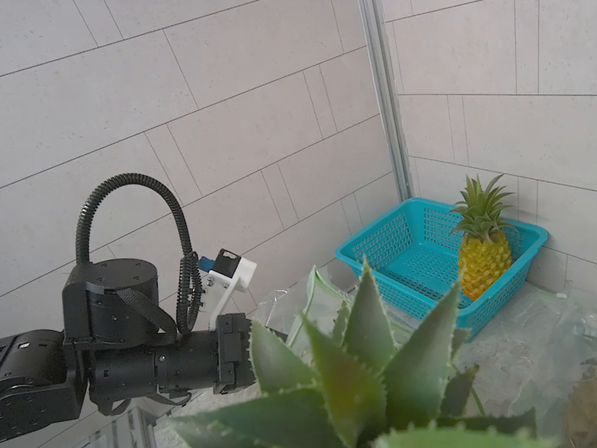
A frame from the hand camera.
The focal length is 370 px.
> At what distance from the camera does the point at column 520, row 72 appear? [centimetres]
52.1 centimetres
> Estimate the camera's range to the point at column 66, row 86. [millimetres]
630 millimetres
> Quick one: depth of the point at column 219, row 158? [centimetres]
73.4 centimetres
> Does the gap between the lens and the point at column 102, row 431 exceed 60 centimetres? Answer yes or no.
yes
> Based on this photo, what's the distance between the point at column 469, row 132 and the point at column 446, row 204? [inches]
6.5 inches
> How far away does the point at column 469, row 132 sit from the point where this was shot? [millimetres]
647 millimetres
